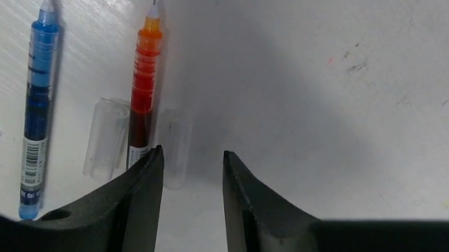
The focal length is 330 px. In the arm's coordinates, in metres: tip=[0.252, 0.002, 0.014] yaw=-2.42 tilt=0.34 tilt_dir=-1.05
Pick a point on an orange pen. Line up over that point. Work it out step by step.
Orange pen: at (149, 36)
Going straight down, the gripper lands at: (192, 146)
Gap right in the picture ≈ -0.015 m
Gap up in the picture ≈ 0.056 m
Picture right, in the arm's axes = (cos(yaw), sin(yaw)) = (cos(-2.42), sin(-2.42)) = (-0.751, -0.661)
Picture up, in the arm's axes = (-sin(yaw), cos(yaw)) = (0.661, -0.751)
Move = gap right × picture right + gap up × picture up = -0.015 × (-0.751, -0.661) + 0.056 × (0.661, -0.751) = (0.048, -0.032) m
New position = tip + move = (0.252, 0.002) + (0.048, -0.032) = (0.300, -0.030) m
Length of the move = √(0.048² + (-0.032)²) = 0.058 m
Lined up before the move (within 0.02 m)? 0.058 ≥ 0.02, so no
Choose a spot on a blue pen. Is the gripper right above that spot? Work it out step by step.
Blue pen: at (44, 32)
Going straight down, the gripper lands at: (192, 146)
Gap right in the picture ≈ -0.053 m
Gap up in the picture ≈ 0.058 m
Picture right, in the arm's axes = (cos(yaw), sin(yaw)) = (cos(-2.42), sin(-2.42)) = (-0.751, -0.661)
Picture up, in the arm's axes = (-sin(yaw), cos(yaw)) = (0.661, -0.751)
Move = gap right × picture right + gap up × picture up = -0.053 × (-0.751, -0.661) + 0.058 × (0.661, -0.751) = (0.078, -0.009) m
New position = tip + move = (0.252, 0.002) + (0.078, -0.009) = (0.330, -0.007) m
Length of the move = √(0.078² + (-0.009)²) = 0.079 m
Lined up (within 0.02 m)? 0.079 ≥ 0.02, so no
